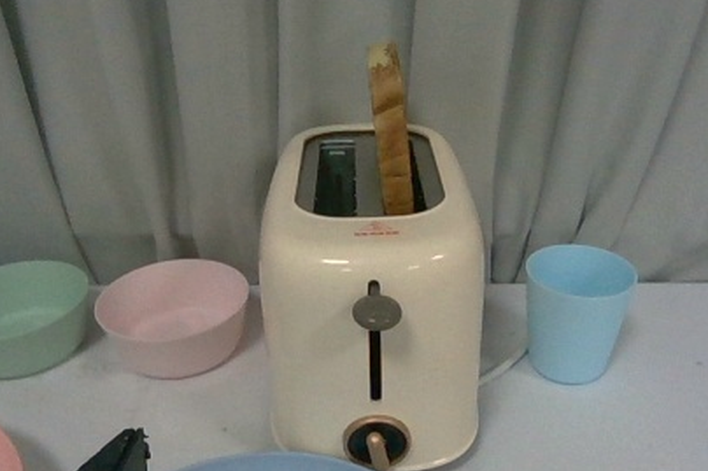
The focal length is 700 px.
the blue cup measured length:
4.0 in
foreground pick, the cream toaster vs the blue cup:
the cream toaster
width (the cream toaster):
4.8 in
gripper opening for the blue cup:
2.5 in
